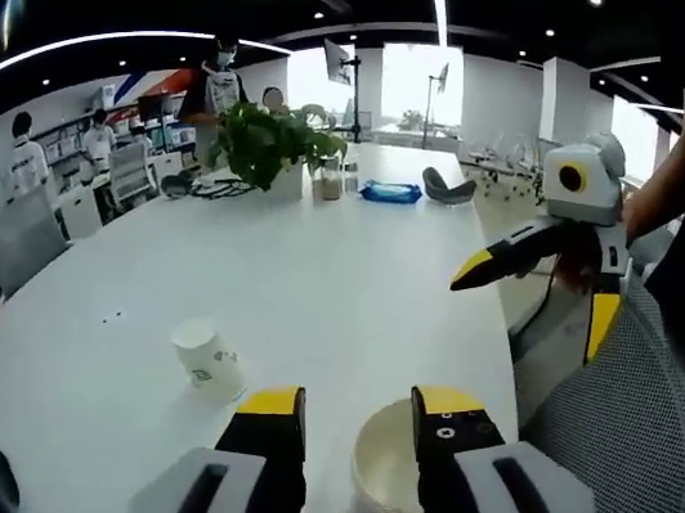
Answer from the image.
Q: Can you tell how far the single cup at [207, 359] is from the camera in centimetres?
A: 22.4 cm
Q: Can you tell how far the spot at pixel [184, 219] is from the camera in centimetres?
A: 70.6 cm
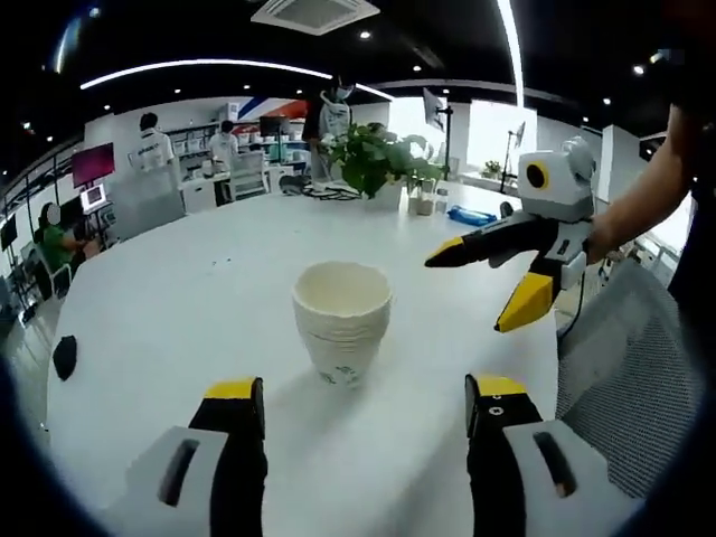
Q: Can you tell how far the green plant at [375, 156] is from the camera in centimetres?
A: 67.2 cm
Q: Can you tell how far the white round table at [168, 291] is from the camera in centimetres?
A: 33.3 cm
